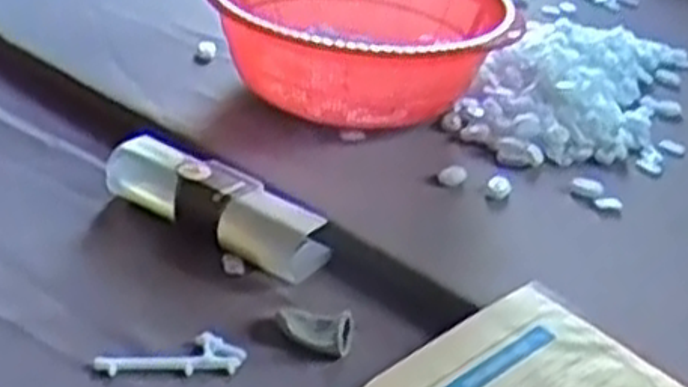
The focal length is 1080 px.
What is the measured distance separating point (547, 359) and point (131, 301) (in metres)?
0.238

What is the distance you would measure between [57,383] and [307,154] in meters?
0.305

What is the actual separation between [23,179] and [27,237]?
0.074 metres

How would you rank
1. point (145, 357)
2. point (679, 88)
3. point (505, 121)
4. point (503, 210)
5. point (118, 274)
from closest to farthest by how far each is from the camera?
point (145, 357) → point (118, 274) → point (503, 210) → point (505, 121) → point (679, 88)

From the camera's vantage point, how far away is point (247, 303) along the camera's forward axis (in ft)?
2.088

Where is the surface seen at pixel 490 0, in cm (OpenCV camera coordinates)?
(11.7, -15.5, 87.1)

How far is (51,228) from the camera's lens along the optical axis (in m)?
0.684

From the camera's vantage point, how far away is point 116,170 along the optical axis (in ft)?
2.347

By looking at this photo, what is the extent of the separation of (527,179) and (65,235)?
0.329m

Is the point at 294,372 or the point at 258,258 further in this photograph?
the point at 258,258

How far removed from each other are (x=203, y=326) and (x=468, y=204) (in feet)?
0.767

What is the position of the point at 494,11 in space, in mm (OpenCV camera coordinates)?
(122, -147, 876)

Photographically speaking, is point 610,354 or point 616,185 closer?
point 610,354

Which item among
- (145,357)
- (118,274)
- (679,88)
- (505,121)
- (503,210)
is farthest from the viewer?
(679,88)

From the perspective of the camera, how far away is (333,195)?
77.6 centimetres

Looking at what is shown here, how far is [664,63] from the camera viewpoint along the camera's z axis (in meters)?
1.030

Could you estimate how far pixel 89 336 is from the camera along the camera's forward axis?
594 millimetres

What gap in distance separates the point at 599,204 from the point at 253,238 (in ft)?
0.849

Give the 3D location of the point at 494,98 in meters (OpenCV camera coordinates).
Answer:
(0.120, -0.075, 0.863)

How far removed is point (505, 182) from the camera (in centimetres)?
76.2

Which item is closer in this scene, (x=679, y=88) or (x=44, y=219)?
(x=44, y=219)

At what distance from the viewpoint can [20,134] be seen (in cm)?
79.2

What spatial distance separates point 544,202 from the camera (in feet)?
2.569
